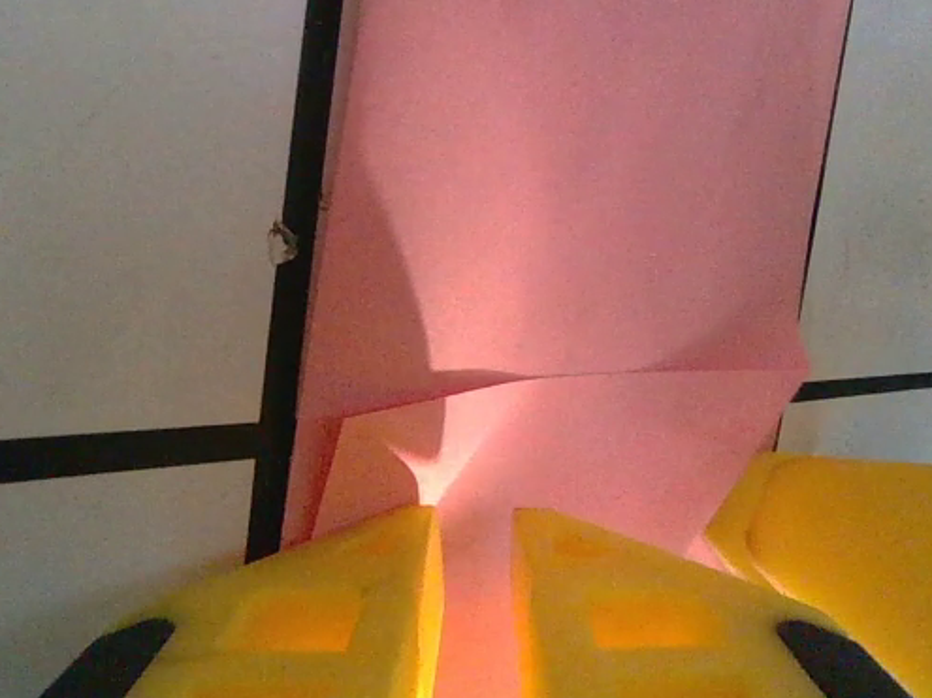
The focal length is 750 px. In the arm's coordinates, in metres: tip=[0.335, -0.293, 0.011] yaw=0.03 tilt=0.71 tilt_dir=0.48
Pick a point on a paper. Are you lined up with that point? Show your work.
Paper: pixel (605, 2)
Where the gripper would land if lowered vertically: (460, 536)
Gap right in the picture ≈ 0.024 m
Gap up in the picture ≈ 0.067 m
Picture right, in the arm's axes = (cos(yaw), sin(yaw)) = (cos(0.03), sin(0.03)) = (1.000, 0.030)
Picture up, in the arm's axes = (-sin(yaw), cos(yaw)) = (-0.030, 1.000)
Move = gap right · picture right + gap up · picture up = 0.024 · (1.000, 0.030) + 0.067 · (-0.030, 1.000) = (0.022, 0.068) m
New position = tip + move = (0.335, -0.293) + (0.022, 0.068) = (0.357, -0.225) m
Distance to move = √(0.022² + 0.068²) = 0.071 m
Lined up (within 0.02 m)? 0.071 ≥ 0.02, so no
